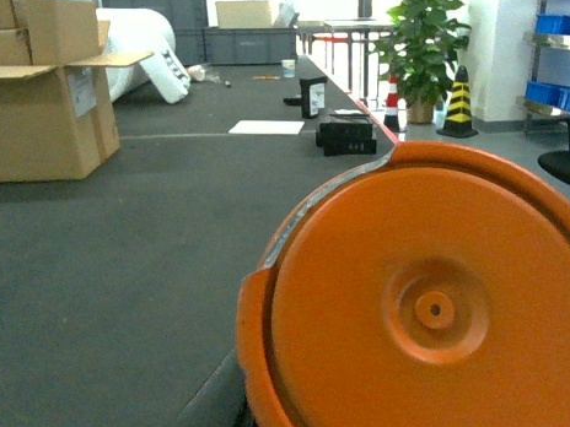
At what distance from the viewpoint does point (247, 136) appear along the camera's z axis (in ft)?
4.766

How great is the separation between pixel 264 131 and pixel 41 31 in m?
0.633

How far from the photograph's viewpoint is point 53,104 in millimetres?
1076

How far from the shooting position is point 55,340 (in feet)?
2.027

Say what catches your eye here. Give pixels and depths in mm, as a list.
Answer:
- orange cap (441, 322): 66 mm

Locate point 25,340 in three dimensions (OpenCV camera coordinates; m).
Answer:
(-0.307, 0.151, 0.622)

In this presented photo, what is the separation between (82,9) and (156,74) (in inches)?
29.56

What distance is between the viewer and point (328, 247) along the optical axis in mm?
68

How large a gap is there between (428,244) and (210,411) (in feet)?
0.123

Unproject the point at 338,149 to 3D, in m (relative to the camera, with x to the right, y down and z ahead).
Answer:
(0.137, -0.164, 1.247)

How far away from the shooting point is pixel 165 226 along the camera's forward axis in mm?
906

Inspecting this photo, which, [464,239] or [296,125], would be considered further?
[296,125]

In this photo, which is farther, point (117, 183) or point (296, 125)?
point (296, 125)

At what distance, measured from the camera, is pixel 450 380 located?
65 mm

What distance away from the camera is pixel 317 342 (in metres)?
0.068

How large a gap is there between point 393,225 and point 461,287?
13mm

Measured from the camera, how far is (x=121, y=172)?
1200mm

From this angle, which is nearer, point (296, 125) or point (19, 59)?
point (19, 59)
